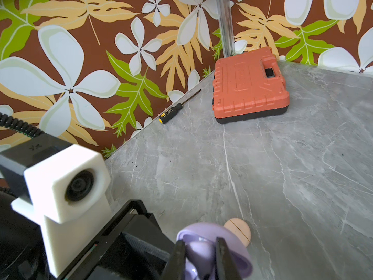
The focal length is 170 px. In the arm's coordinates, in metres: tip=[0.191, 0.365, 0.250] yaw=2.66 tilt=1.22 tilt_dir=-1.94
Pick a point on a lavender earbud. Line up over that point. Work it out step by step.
Lavender earbud: at (198, 253)
Going straight down, the gripper lands at: (200, 252)
Offset right in the image: about -0.002 m
Offset up in the image: about -0.001 m
Image right, in the arm's axes = (cos(yaw), sin(yaw)) = (cos(2.66), sin(2.66)) = (-0.886, 0.463)
Image up, in the arm's axes = (-sin(yaw), cos(yaw)) = (-0.463, -0.886)
Move = offset right * image right + offset up * image up = -0.002 * (-0.886, 0.463) + (-0.001) * (-0.463, -0.886) = (0.002, 0.000) m
Target = tip + move = (0.191, 0.365) + (0.002, 0.000) = (0.193, 0.365) m
Length of the move = sqrt(0.002^2 + 0.000^2) = 0.002 m
Lined up to begin with (within 0.02 m)? 0.002 < 0.02, so yes
